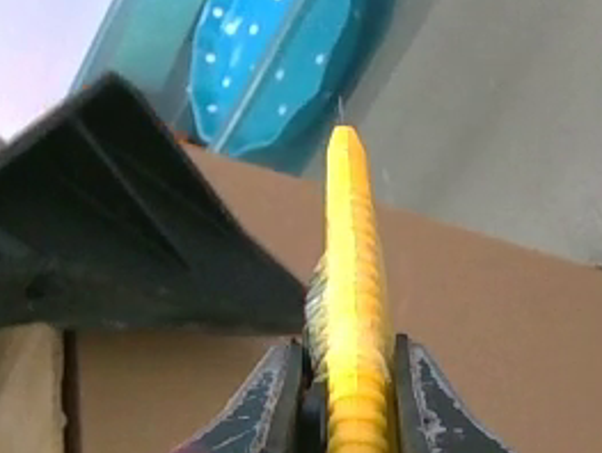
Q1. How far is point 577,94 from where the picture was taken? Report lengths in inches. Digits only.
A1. 17.4

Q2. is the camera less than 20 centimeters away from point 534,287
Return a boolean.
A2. False

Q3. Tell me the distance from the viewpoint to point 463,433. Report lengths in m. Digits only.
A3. 0.112

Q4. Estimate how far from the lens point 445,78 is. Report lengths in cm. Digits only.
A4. 52.4

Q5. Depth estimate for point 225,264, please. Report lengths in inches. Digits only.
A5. 9.0

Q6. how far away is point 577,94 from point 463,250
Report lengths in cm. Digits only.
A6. 14.9

